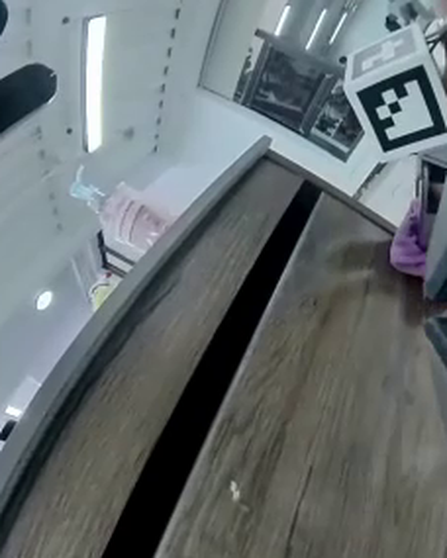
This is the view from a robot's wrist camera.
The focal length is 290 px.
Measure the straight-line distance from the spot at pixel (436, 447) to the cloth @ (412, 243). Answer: Straight-line distance, the spot at pixel (436, 447) to the cloth @ (412, 243): 196 mm.
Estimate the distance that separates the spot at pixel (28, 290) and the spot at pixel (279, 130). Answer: Straight-line distance, the spot at pixel (28, 290) to the spot at pixel (279, 130): 3325 mm.
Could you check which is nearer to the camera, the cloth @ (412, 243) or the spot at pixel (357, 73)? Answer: Between the cloth @ (412, 243) and the spot at pixel (357, 73), the one that comes first in depth is the spot at pixel (357, 73).
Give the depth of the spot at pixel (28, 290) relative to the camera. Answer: The spot at pixel (28, 290) lies at roughly 2867 mm from the camera.
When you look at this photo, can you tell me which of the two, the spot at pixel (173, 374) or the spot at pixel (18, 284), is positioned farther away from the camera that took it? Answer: Measured from the camera, the farther of the spot at pixel (173, 374) and the spot at pixel (18, 284) is the spot at pixel (18, 284).
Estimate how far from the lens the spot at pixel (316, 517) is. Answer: The camera's distance to the spot at pixel (316, 517) comes out to 133 mm.
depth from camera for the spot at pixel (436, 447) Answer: The depth of the spot at pixel (436, 447) is 170 mm.
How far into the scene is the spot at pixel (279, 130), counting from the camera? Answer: The spot at pixel (279, 130) appears at a camera distance of 3517 mm.
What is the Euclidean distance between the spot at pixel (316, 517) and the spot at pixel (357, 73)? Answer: The distance from the spot at pixel (316, 517) to the spot at pixel (357, 73) is 301 mm.
